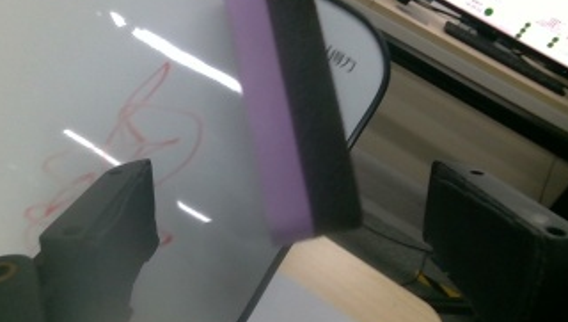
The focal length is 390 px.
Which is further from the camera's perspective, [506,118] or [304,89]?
[506,118]

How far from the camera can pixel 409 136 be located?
1396 millimetres

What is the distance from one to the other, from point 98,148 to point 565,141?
3.578 feet

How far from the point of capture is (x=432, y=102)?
1312 mm

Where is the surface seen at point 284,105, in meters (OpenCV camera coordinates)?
(0.000, -0.015, 0.108)

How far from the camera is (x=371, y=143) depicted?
1.46 meters

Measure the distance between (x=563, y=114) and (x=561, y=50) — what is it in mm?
290

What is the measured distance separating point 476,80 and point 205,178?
124.5 cm

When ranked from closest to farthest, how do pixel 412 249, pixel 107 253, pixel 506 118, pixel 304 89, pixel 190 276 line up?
1. pixel 107 253
2. pixel 304 89
3. pixel 190 276
4. pixel 506 118
5. pixel 412 249

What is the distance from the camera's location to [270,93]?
4.25 inches

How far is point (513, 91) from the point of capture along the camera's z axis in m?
1.19

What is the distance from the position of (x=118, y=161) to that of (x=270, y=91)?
88 millimetres

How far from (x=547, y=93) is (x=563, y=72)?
21.0cm

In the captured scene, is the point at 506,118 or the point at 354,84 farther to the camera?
the point at 506,118

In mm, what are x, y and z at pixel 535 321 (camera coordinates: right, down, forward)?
(48, 31, 77)

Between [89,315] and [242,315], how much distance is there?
0.324ft

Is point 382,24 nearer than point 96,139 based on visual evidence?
No

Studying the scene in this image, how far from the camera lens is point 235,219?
0.16 metres

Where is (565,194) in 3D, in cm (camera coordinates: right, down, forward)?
(78.1, 9.4, 113.2)

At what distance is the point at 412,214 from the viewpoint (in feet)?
5.08

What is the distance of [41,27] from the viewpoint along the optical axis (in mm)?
168

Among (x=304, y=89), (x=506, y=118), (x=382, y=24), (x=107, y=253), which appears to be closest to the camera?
(x=107, y=253)

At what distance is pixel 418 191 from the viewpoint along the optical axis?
1492 mm
